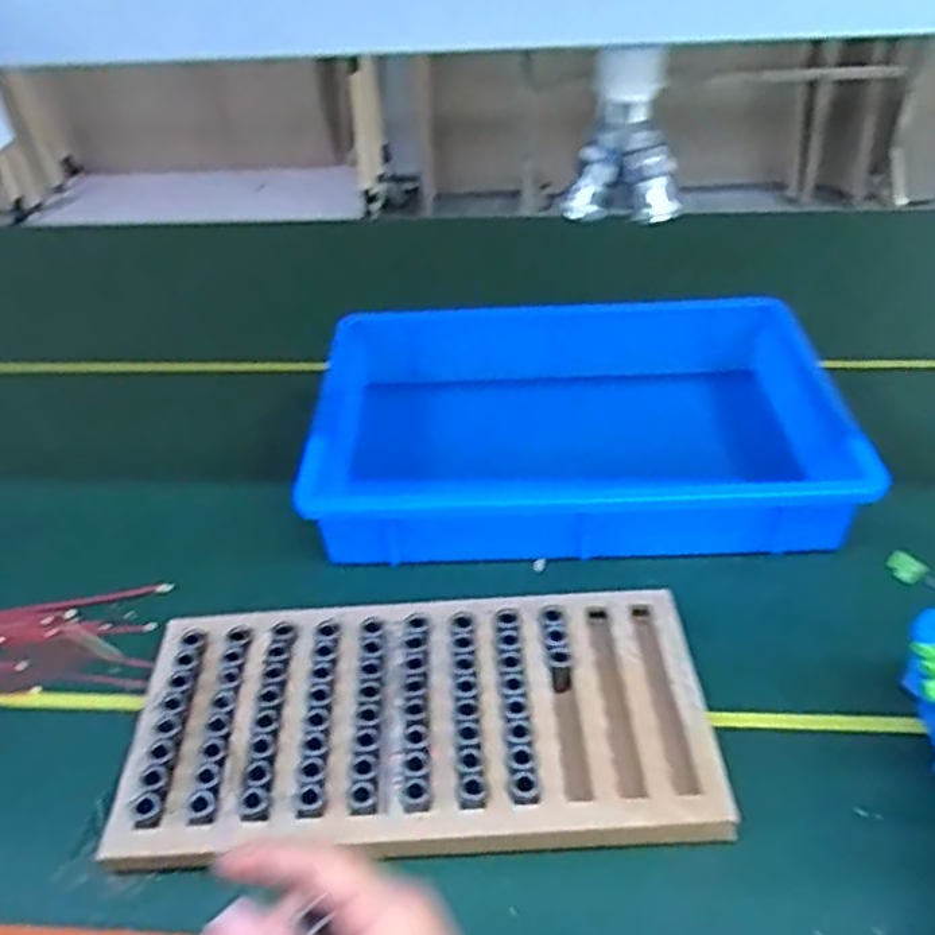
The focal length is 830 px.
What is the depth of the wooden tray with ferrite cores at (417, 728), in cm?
54.1
